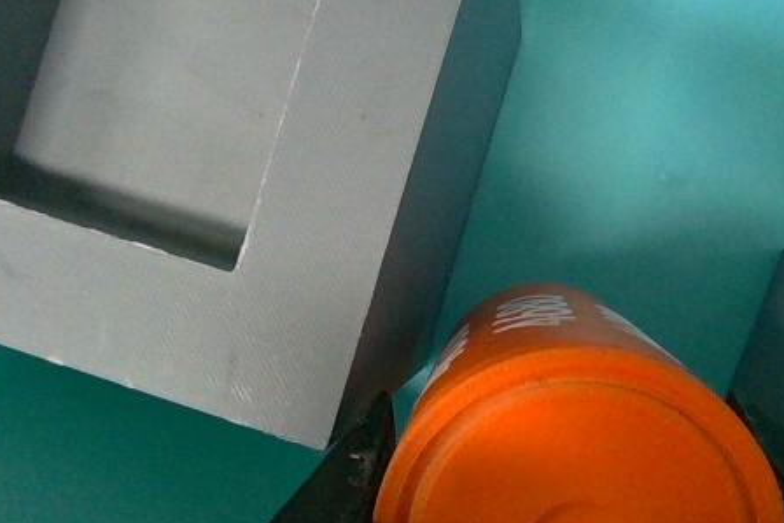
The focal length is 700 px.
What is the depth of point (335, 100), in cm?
9.4
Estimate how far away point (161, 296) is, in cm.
9.6
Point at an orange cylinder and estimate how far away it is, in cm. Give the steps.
Location: (581, 511)
Edges: (385, 475), (772, 475)
Size in the image = 772 - 385 = 387 px
True size ≈ 4.3 cm
Distance from the camera = focal length · true size / size in the image = 700 · 4.3 / 387 = 7.8 cm
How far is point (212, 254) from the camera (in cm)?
10.4
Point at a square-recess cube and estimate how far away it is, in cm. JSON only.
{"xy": [221, 55], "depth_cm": 10.7}
